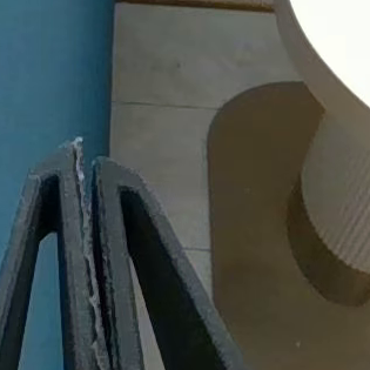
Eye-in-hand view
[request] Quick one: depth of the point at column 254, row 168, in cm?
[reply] 134.6
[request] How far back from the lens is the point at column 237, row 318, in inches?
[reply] 45.0
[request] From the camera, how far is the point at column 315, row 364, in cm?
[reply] 111.3
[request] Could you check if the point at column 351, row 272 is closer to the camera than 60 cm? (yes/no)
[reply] no
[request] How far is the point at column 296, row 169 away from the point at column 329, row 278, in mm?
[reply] 255
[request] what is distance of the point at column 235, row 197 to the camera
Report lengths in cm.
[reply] 129.9
